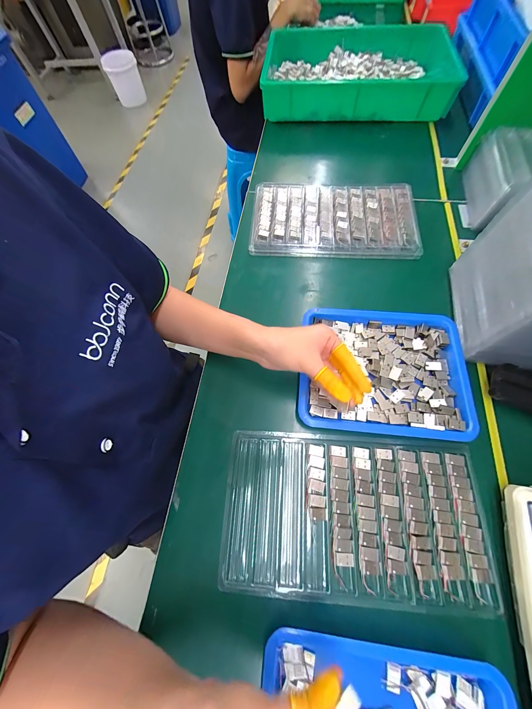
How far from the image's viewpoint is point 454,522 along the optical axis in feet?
0.906

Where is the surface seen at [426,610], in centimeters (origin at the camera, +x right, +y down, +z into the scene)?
(16.5, 26.3, 25.2)

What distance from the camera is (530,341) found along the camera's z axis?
282mm

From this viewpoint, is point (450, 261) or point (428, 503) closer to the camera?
point (428, 503)

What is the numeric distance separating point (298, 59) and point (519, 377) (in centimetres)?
96.0

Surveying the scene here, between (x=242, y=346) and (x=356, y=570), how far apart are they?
27.4 cm

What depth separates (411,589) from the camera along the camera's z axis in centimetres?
25.6

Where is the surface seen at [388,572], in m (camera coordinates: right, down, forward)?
(0.131, 0.232, 0.261)

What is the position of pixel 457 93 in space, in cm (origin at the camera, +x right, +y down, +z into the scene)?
(42.0, -57.0, 53.7)

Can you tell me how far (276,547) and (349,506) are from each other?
0.096m

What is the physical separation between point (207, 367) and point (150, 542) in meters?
0.353

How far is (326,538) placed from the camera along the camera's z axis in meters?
0.277

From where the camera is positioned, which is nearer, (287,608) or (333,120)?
(287,608)

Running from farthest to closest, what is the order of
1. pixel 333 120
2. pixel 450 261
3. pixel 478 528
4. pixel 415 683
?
pixel 333 120
pixel 450 261
pixel 478 528
pixel 415 683

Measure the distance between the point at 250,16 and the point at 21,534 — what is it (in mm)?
1229

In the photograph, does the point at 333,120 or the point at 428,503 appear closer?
the point at 428,503

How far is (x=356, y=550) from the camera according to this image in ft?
0.887

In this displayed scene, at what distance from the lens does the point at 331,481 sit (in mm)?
296

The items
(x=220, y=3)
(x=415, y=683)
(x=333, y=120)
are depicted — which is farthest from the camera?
(x=220, y=3)

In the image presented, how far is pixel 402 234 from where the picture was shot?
0.431 meters

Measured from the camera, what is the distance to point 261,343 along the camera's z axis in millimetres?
276

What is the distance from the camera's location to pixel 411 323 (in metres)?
0.359

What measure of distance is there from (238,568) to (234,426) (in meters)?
0.157
